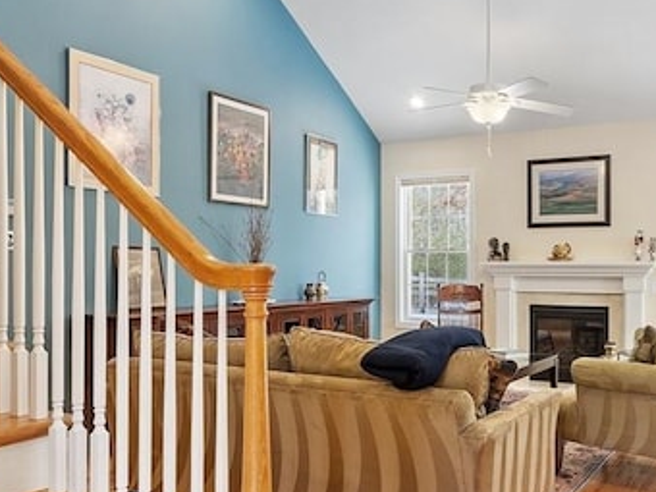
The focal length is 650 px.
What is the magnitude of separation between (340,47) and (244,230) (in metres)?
2.10

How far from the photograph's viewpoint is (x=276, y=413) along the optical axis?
9.11ft

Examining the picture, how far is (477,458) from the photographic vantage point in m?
2.32

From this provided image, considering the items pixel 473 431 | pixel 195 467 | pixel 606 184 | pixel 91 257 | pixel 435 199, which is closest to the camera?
pixel 195 467

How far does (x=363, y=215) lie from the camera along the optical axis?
757 centimetres

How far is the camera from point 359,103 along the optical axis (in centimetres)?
728

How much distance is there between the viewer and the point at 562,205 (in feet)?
21.5

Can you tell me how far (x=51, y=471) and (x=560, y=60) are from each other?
5.37 metres

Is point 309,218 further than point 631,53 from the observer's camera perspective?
Yes

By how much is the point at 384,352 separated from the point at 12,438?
120cm

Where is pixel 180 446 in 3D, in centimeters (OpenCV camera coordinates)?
(-67, 93, 313)

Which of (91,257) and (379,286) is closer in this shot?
(91,257)

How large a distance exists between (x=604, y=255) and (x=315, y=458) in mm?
4643

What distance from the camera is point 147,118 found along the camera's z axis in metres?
5.06

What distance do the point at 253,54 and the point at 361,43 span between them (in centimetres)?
109

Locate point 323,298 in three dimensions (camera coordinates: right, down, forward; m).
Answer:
(-0.02, 0.52, 6.50)

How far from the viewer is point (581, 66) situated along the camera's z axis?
5.79 meters

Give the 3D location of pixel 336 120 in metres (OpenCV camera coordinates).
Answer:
(0.12, -1.32, 7.07)

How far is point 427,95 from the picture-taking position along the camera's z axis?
6807 millimetres

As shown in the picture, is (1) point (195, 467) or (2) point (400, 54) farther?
(2) point (400, 54)

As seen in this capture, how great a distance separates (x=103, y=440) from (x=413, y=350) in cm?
110

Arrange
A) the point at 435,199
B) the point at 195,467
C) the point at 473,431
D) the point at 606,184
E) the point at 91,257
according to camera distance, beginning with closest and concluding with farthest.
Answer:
the point at 195,467, the point at 473,431, the point at 91,257, the point at 606,184, the point at 435,199

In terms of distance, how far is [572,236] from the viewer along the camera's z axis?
21.3 ft
